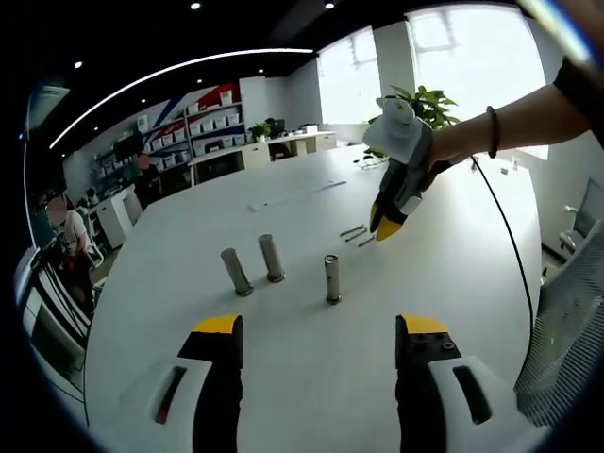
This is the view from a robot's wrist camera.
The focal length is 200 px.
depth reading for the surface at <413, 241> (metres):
0.31
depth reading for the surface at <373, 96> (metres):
2.70
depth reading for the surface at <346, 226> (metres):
0.37
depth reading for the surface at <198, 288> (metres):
0.26
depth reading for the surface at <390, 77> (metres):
2.11
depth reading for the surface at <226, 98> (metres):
3.97
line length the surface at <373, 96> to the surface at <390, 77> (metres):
0.60
